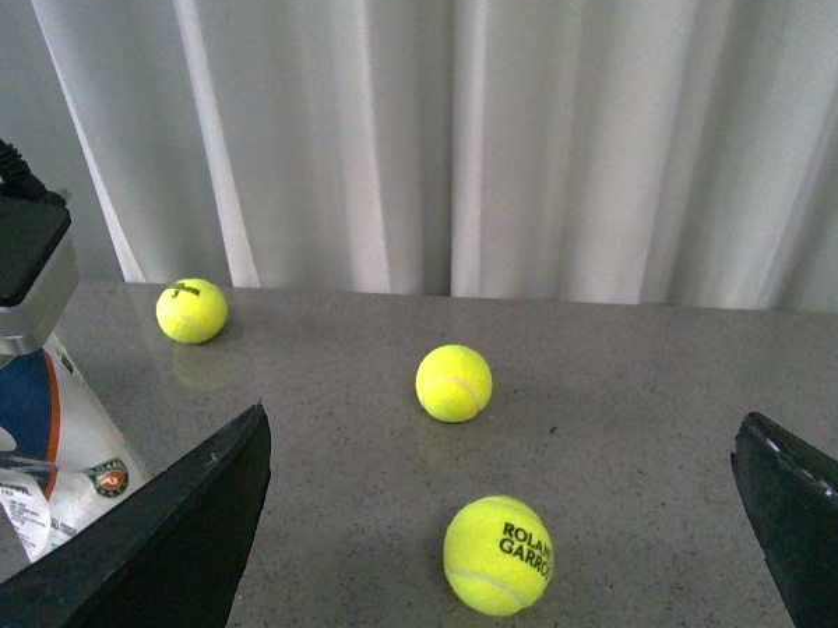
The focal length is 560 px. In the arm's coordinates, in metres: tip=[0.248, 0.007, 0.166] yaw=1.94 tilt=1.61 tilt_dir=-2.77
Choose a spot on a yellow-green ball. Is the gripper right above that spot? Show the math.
Yellow-green ball: at (497, 544)
Spot straight below the gripper: below the image
Offset right in the image ≈ 0.015 m
Offset up in the image ≈ 0.141 m
Image right, in the arm's axes = (cos(yaw), sin(yaw)) = (cos(1.94), sin(1.94)) = (-0.361, 0.933)
Image up, in the arm's axes = (-sin(yaw), cos(yaw)) = (-0.933, -0.361)
Move = offset right × image right + offset up × image up = 0.015 × (-0.361, 0.933) + 0.141 × (-0.933, -0.361) = (-0.137, -0.037) m
Target = tip + move = (0.248, 0.007) + (-0.137, -0.037) = (0.111, -0.030) m
Distance to move = √((-0.137)² + (-0.037)²) = 0.142 m
Lined up (within 0.02 m)? 0.142 ≥ 0.02, so no
